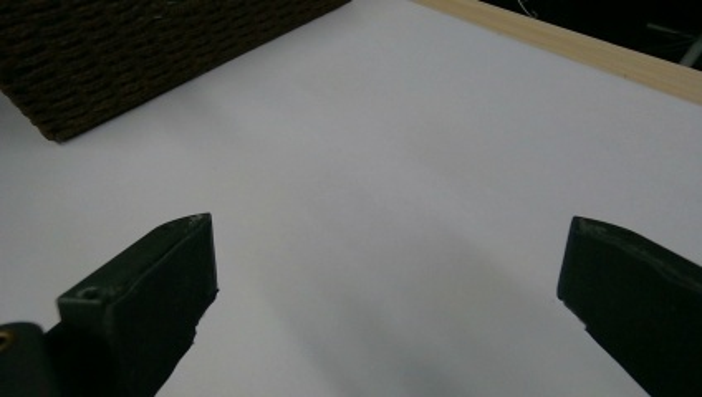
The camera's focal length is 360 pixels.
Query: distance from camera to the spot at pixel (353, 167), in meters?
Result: 0.288
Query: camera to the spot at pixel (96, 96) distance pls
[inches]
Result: 12.8
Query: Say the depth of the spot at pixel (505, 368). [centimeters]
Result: 19.1
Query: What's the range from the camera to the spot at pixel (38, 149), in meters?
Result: 0.330
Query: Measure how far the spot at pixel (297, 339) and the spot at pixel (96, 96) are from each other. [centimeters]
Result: 29.2
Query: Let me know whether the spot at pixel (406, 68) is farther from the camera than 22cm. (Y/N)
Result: Y
